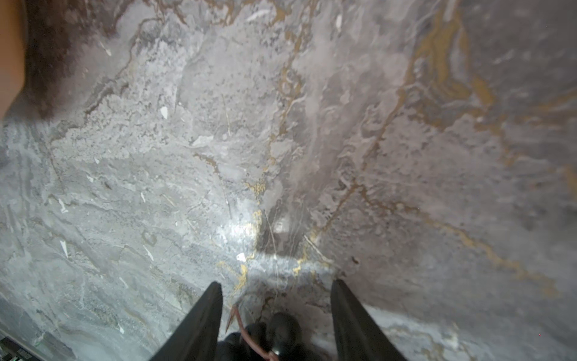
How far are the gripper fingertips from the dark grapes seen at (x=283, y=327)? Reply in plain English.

The dark grapes seen at (x=283, y=327) is located 0.7 inches from the end effector's fingertips.

